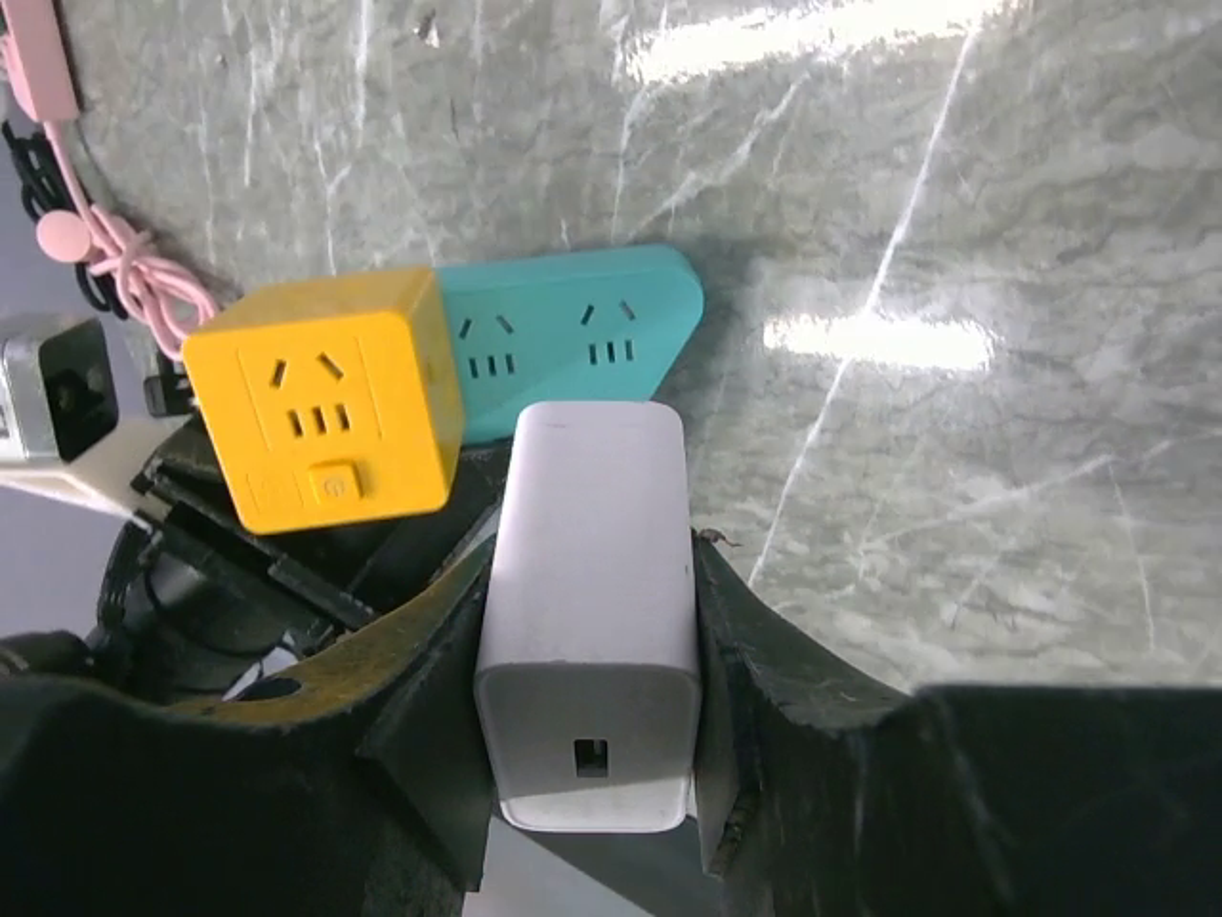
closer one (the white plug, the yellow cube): the white plug
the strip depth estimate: 10 inches
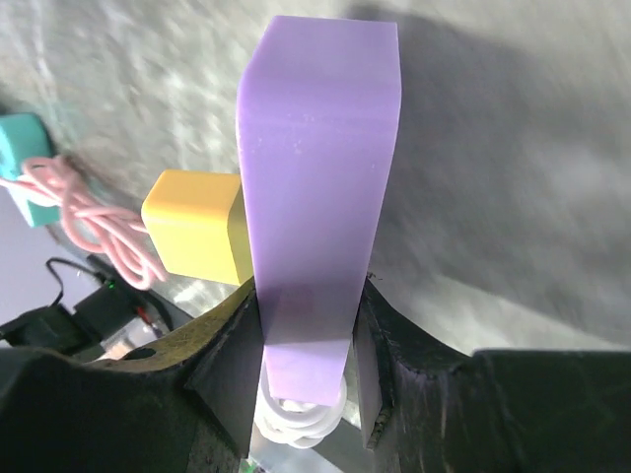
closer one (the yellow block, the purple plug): the purple plug
